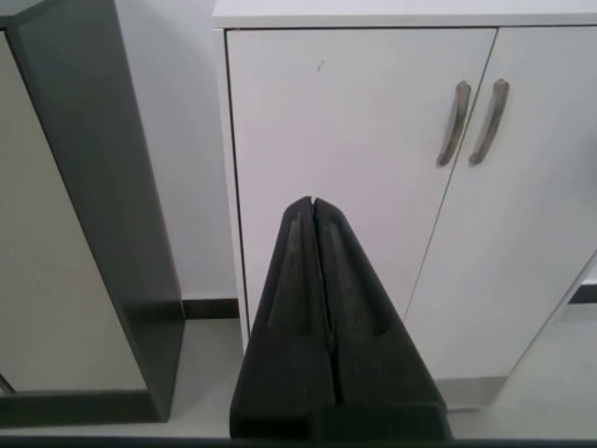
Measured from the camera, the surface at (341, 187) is 47.4 centimeters away.
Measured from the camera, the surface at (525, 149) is 46.5 centimeters away.
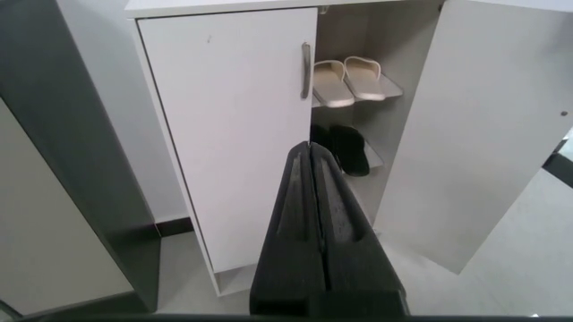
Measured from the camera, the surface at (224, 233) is 68.4 centimeters away.
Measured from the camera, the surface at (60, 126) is 50.8 centimeters away.
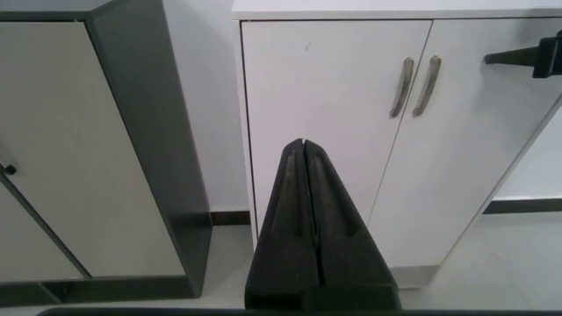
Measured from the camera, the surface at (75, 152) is 48.0 centimeters away.
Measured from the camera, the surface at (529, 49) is 35.6 centimeters away.
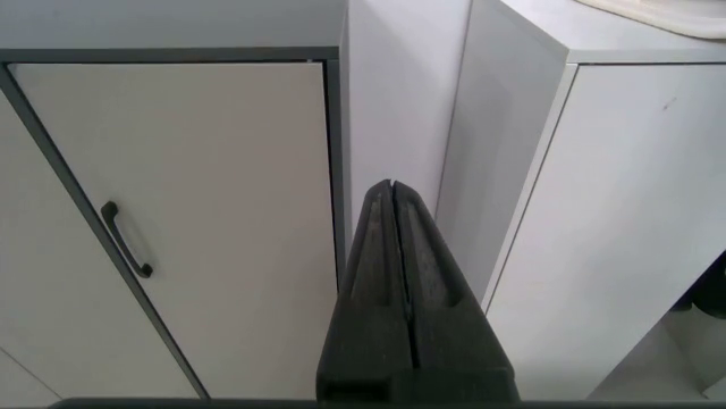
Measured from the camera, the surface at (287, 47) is 26.5 centimeters away.
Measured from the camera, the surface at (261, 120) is 30.0 centimeters away.
